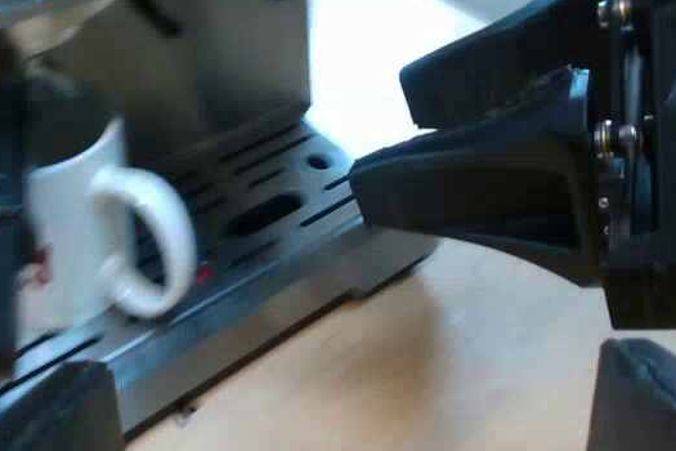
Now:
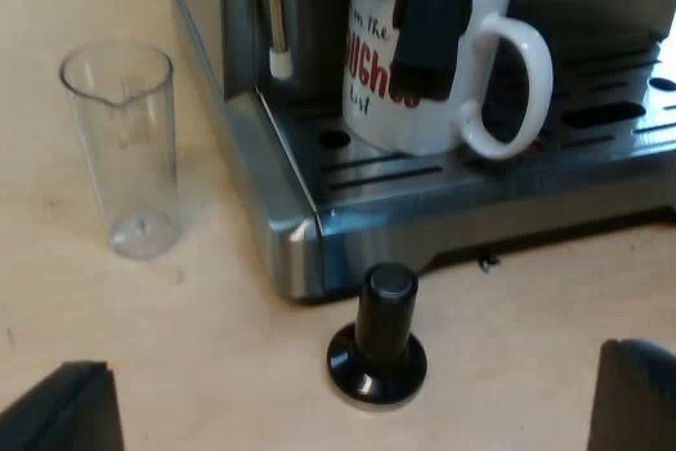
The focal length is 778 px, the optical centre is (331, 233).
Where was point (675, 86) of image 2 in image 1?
[329, 162]
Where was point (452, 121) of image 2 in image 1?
[98, 284]
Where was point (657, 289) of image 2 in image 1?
[361, 379]
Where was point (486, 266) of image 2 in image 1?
[184, 417]
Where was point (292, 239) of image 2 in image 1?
out of view
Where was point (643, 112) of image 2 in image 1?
[304, 199]
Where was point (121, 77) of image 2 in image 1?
out of view
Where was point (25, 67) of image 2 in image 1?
out of view
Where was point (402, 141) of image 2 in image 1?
[48, 318]
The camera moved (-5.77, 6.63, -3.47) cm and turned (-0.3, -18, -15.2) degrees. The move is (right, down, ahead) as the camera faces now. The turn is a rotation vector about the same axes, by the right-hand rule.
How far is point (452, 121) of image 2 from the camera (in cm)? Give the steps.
Same point in image 1: (98, 284)
Lens distortion: small
With the camera's turn undone = (98, 284) rotated by (0.3, 18, 15.2) degrees = (342, 249)
Shift in y = 249 - 121 = 128 px
Pixels from centre = 249 - 233 = 16 px
Depth = (focal length * move down - pixels from centre * move ahead) / shift = (778 * 6.63 - 16 * (-3.47)) / 128 = (5158.14 - (-55.52)) / 128 = 5213.66 / 128 = 40.7 cm
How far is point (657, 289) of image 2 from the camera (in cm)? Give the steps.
Same point in image 1: (361, 379)
Lens distortion: small
With the camera's turn undone = (361, 379) rotated by (0.3, 18, 15.2) degrees = (572, 419)
Shift in y = 419 - 289 = 130 px
Pixels from centre = 419 - 233 = 186 px
Depth = (focal length * move down - pixels from centre * move ahead) / shift = (778 * 6.63 - 186 * (-3.47)) / 130 = (5158.14 - (-645.42)) / 130 = 5803.56 / 130 = 44.6 cm
